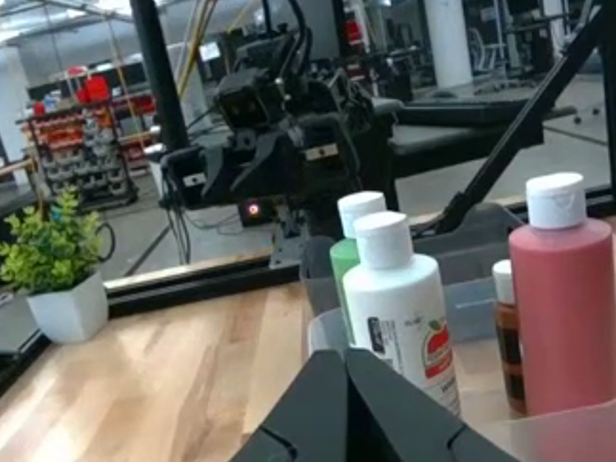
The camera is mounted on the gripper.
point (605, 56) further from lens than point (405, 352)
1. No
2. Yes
2
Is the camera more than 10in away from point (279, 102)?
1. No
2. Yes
2
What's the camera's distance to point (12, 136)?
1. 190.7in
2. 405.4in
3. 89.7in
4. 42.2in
1
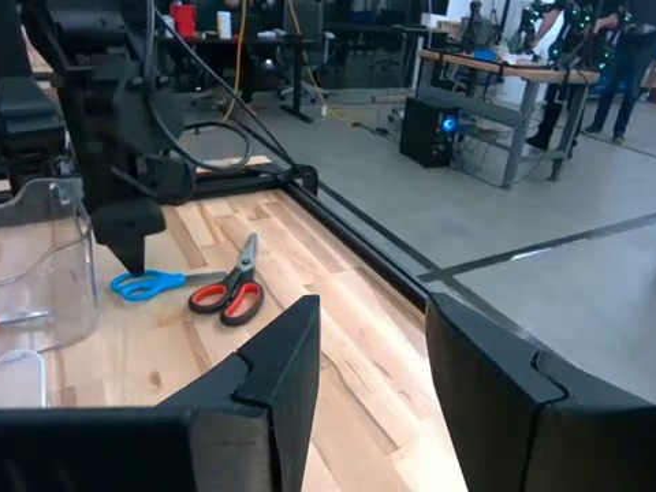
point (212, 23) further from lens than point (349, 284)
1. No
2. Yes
2
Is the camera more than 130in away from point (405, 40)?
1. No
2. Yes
2
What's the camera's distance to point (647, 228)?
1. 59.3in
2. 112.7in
2
